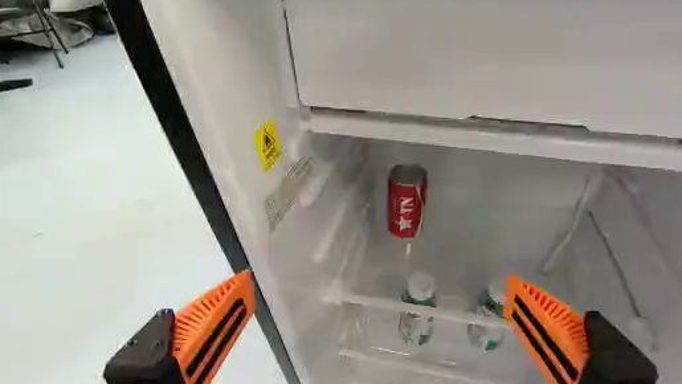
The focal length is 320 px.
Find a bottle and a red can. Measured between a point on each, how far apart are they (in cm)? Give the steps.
Bottle: at (484, 336), depth ≈ 50.8 cm
Red can: at (407, 178), depth ≈ 44.0 cm
Difference in the image plane ≈ 28.0 cm
Depth difference = 50.8 - 44.0 = 6.8 cm
Straight-line distance = √(difference in the image plane² + depth difference²) = √(28.0² + 6.8²) = 28.8 cm
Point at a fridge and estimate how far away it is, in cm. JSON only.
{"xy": [570, 50], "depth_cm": 18.2}
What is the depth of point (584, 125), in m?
0.21
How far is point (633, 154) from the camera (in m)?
0.22
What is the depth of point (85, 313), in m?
0.79
